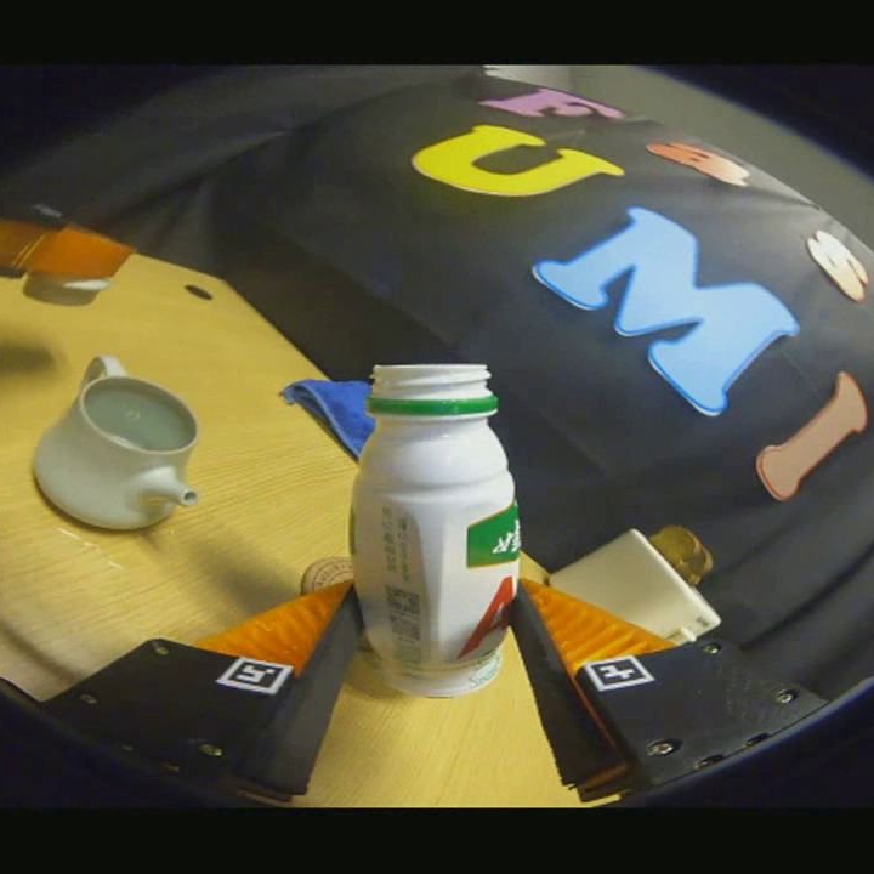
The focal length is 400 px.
Query: I'd like to know the width of the bottle at pixel x=433, y=501. In mm, please.
Result: 52 millimetres
